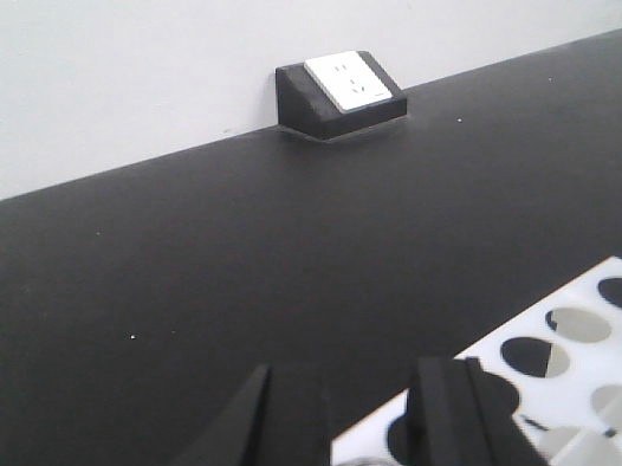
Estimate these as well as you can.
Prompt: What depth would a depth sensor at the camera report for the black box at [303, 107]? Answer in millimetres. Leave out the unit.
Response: 699

